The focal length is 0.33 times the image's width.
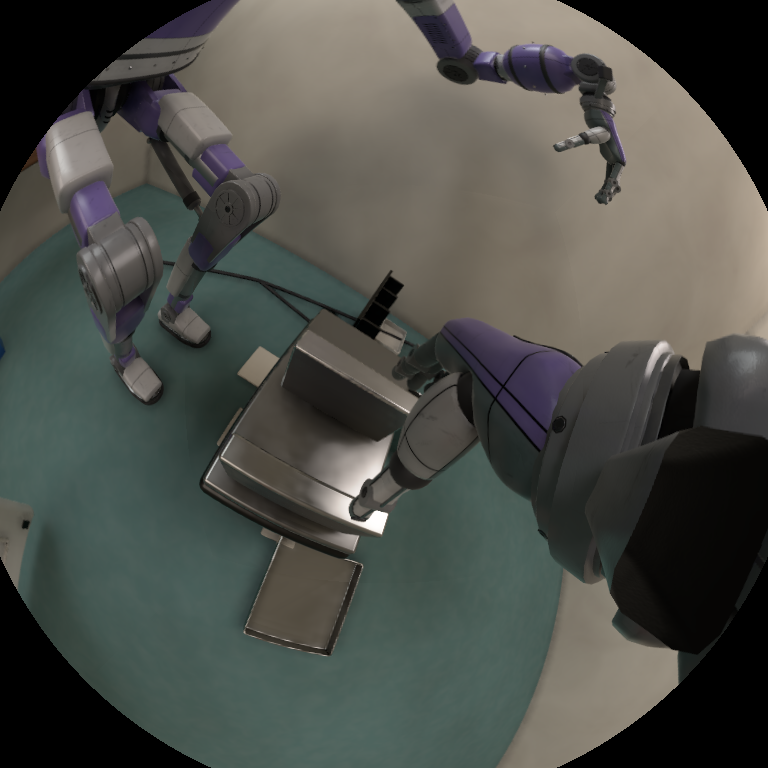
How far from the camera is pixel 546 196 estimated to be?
49.7cm

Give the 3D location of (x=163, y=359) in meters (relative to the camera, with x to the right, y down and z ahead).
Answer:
(-0.568, -0.063, 0.478)

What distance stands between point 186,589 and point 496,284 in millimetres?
1214

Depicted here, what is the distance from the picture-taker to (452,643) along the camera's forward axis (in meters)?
0.458

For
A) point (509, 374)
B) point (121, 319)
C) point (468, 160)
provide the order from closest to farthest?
1. point (509, 374)
2. point (121, 319)
3. point (468, 160)

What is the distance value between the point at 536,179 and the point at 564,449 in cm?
84.8

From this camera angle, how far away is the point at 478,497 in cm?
78.0

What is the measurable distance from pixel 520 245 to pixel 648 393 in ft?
2.808

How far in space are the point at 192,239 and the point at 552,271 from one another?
97.1 cm

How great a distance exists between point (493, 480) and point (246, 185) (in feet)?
3.509

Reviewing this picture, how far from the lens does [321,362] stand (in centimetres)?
22.8

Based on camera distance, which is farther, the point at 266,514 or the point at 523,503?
the point at 523,503

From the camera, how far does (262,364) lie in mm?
621

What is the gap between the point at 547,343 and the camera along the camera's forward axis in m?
0.869

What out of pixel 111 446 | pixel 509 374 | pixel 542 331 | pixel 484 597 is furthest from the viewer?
pixel 542 331

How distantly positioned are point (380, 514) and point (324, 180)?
94.1 centimetres

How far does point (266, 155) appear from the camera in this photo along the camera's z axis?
0.585 metres

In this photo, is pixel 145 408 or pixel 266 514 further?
pixel 145 408

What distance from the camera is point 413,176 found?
587mm

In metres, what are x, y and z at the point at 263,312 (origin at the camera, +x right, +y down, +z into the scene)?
(-0.373, -0.221, 0.704)

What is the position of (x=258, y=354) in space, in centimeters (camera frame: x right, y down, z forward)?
(-34.0, -8.0, 62.7)

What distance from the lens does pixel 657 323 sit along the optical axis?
57.4cm

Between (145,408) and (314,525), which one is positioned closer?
(314,525)
